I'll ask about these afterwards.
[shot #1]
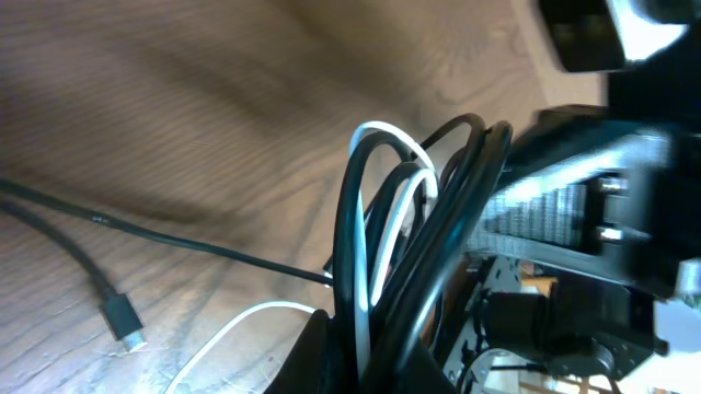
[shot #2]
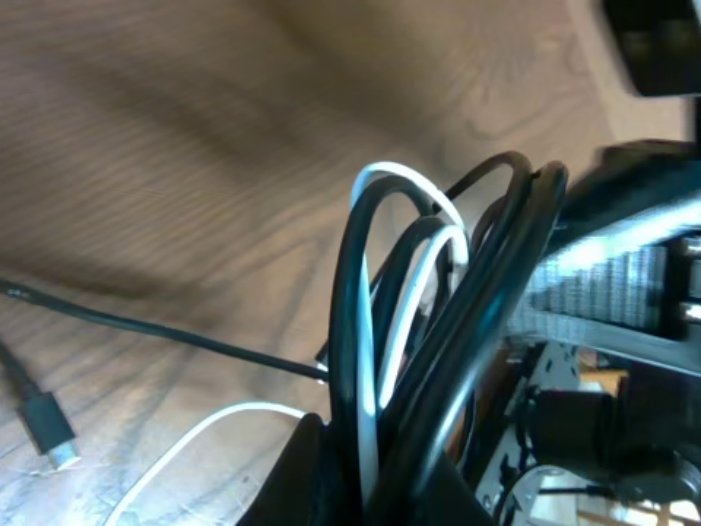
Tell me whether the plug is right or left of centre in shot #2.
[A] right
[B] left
B
